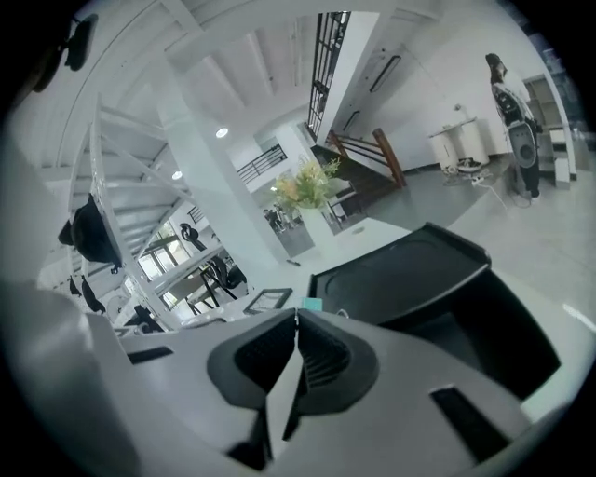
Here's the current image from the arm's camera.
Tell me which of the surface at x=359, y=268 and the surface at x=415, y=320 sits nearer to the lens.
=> The surface at x=415, y=320
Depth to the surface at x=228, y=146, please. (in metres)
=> Around 4.90 m
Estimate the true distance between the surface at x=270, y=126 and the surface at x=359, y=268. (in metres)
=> Around 6.90 m
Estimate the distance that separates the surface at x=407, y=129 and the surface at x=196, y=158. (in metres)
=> Around 4.02 m
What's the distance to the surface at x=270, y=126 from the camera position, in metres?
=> Around 4.91 m
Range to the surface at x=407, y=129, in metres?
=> Around 2.25 m
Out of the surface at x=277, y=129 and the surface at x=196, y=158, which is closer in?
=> The surface at x=196, y=158
